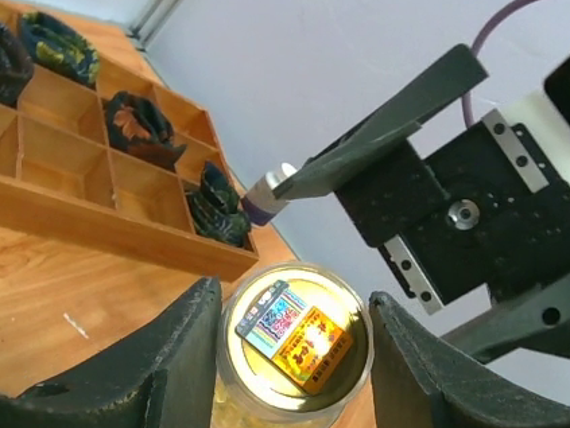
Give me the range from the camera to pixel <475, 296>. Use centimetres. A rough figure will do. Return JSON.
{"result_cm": 71}
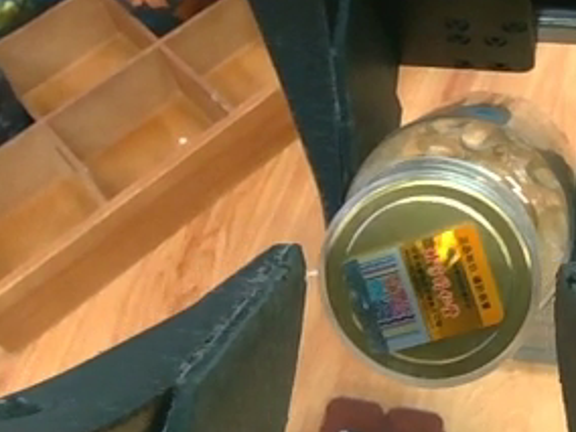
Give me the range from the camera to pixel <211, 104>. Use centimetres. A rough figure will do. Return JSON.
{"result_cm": 49}
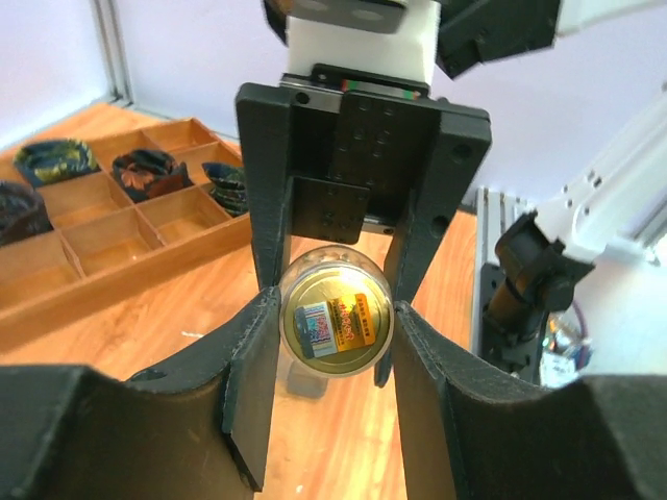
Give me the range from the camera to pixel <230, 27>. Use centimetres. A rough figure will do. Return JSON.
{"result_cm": 69}
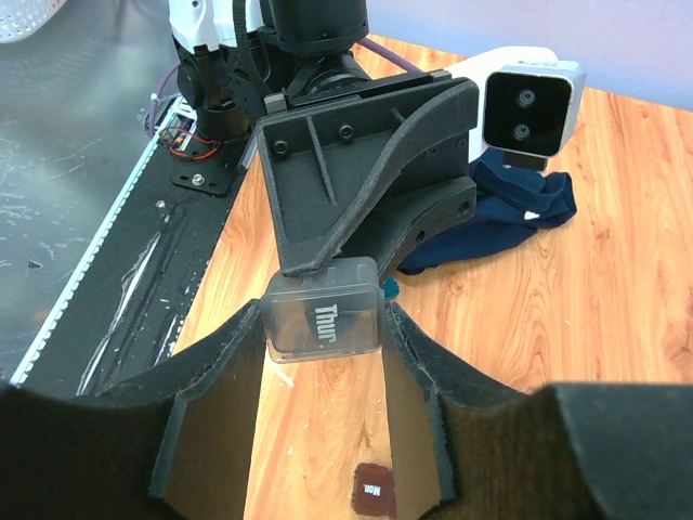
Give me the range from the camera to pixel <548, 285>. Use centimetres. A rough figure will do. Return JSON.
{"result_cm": 50}
